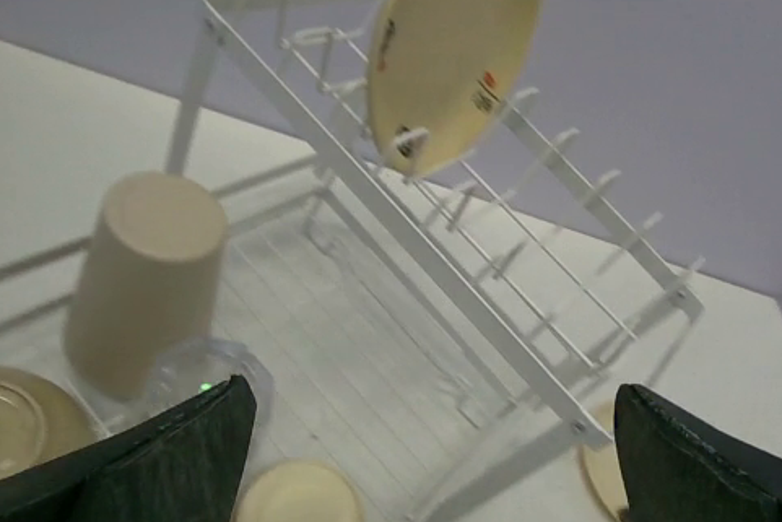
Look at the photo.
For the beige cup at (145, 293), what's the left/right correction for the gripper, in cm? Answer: Probably 15.8 centimeters left.
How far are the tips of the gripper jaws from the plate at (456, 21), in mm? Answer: The fingertips are 267 millimeters from the plate at (456, 21).
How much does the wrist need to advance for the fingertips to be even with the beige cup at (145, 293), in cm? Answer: Around 13.7 centimeters forward.
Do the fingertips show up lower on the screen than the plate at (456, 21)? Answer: Yes.
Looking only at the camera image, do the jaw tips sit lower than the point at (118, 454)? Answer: No.
